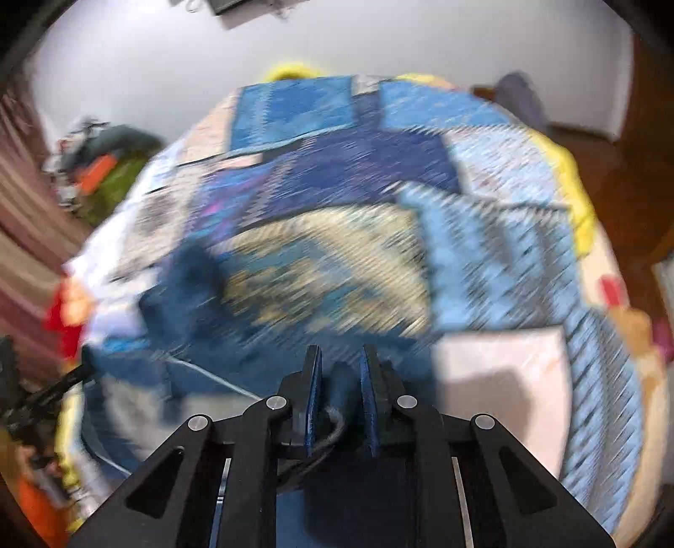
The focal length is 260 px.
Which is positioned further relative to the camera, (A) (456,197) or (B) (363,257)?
(A) (456,197)

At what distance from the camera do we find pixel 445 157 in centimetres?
24.1

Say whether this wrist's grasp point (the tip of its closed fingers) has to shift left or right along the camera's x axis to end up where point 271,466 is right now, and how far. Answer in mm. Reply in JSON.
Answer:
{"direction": "left", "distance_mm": 18}

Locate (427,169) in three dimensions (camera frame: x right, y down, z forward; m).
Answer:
(0.086, -0.113, 0.225)

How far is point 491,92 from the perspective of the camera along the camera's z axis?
0.459m

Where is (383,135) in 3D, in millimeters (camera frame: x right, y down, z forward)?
(54, -183, 278)

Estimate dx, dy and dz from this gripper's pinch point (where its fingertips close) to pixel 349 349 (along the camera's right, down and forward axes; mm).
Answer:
(5, 4, 32)

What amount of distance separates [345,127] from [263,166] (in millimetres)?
148

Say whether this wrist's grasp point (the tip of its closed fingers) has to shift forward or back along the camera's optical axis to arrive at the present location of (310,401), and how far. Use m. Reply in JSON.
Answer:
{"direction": "back", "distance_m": 0.050}

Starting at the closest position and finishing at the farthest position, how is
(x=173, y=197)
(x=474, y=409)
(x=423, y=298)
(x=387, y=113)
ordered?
(x=474, y=409) → (x=423, y=298) → (x=387, y=113) → (x=173, y=197)

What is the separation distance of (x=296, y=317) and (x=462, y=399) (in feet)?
0.408

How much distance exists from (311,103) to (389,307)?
0.443 m

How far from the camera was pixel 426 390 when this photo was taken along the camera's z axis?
13.6cm

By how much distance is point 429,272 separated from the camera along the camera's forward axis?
0.161 meters

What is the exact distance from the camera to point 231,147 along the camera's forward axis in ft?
1.375

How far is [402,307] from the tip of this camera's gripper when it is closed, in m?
0.058

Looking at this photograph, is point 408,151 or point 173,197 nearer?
point 408,151

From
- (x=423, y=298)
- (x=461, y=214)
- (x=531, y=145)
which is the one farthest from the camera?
(x=531, y=145)

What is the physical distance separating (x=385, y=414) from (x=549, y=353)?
12.6 centimetres

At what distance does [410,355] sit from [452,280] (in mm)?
55

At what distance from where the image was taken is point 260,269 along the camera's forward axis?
20.2cm

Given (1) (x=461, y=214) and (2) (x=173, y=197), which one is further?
(2) (x=173, y=197)

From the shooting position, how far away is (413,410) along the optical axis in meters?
0.071

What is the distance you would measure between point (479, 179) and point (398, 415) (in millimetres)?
240

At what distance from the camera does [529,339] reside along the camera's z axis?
128 mm

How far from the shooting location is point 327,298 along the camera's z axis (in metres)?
0.181

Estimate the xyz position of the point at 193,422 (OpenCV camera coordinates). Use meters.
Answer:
(-0.045, 0.042, 0.063)
